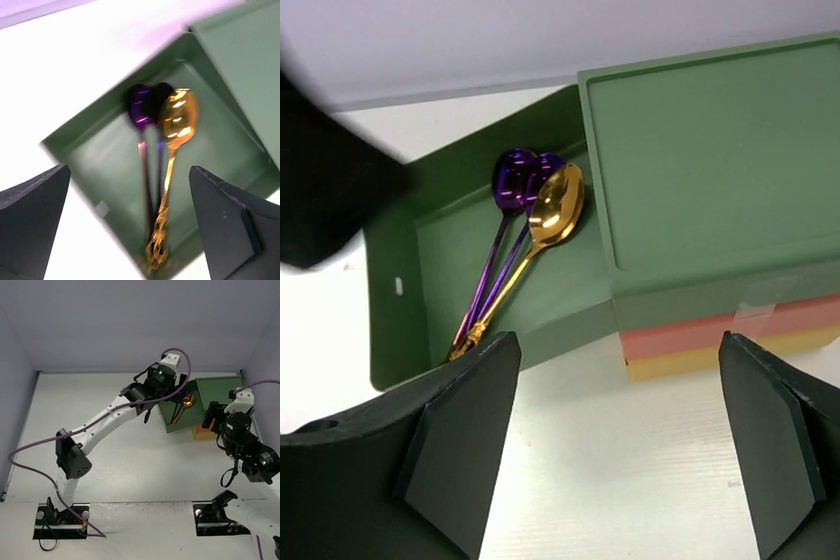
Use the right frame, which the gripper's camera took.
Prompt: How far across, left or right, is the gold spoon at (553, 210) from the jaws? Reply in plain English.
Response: I need to move sideways to line up with the gold spoon at (553, 210), and the move is 5.0 centimetres left.

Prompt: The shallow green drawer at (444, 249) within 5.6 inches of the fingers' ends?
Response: No

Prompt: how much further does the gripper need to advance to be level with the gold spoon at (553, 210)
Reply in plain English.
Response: The forward distance from the fingertips along the tool axis to the gold spoon at (553, 210) is 19.2 centimetres.

